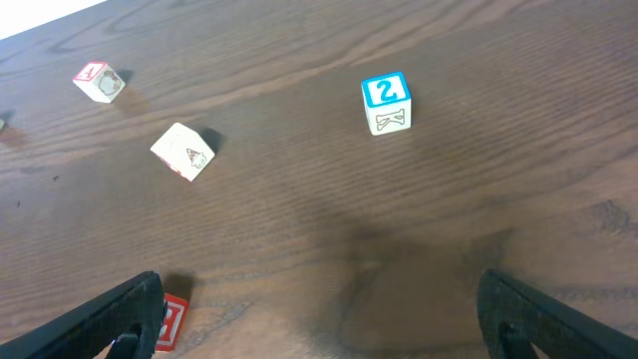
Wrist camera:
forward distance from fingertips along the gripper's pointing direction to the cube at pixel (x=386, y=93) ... 155 millimetres
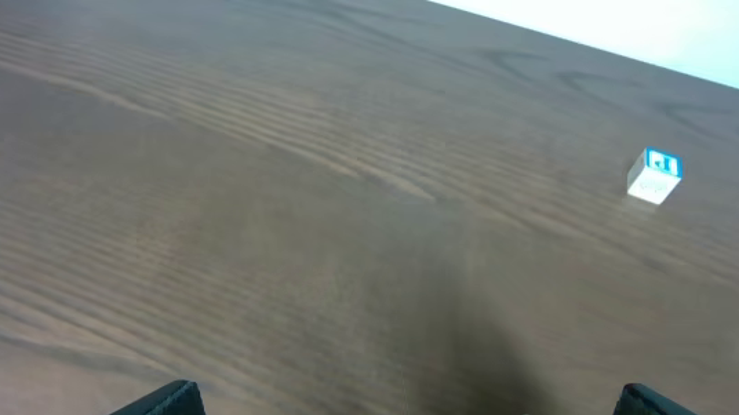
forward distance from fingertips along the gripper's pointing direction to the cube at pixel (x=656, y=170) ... 276 millimetres
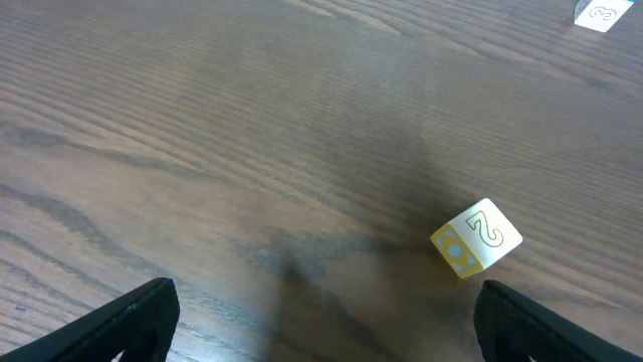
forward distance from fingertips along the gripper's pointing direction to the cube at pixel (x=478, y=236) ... 70 millimetres
